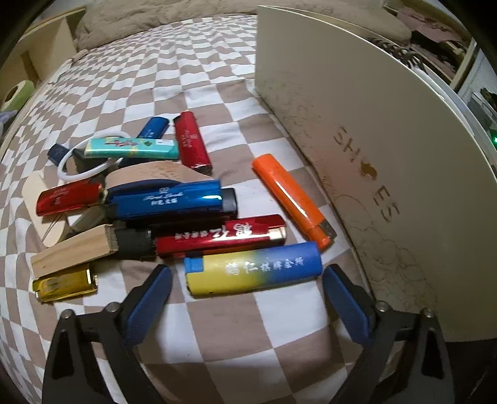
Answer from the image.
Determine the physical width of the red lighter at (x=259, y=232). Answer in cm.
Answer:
1.5 centimetres
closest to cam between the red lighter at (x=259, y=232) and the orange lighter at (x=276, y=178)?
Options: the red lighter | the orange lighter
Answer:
the red lighter
